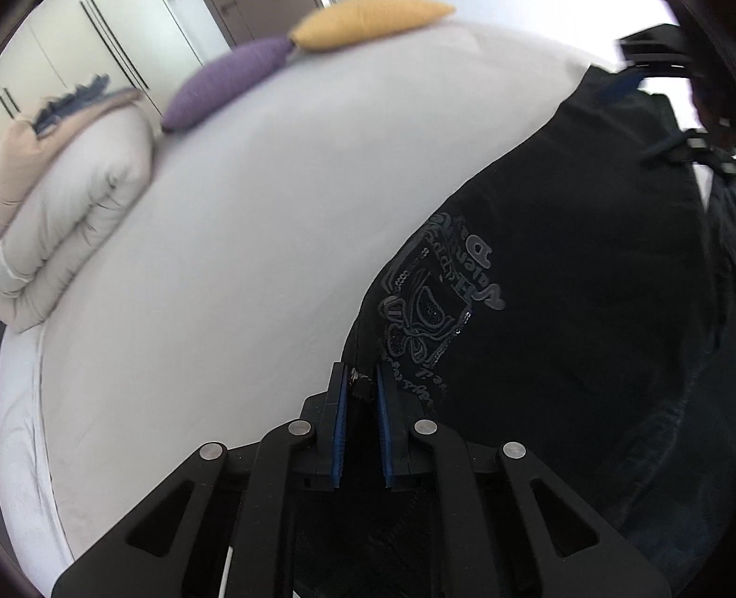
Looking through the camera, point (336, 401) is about 0.099 m away.
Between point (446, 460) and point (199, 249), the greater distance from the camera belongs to point (199, 249).
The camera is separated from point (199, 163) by 0.459 m.
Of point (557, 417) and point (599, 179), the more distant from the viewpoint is point (599, 179).
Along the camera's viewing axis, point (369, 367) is 0.142 m out.
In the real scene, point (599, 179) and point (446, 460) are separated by 0.295 m, point to point.
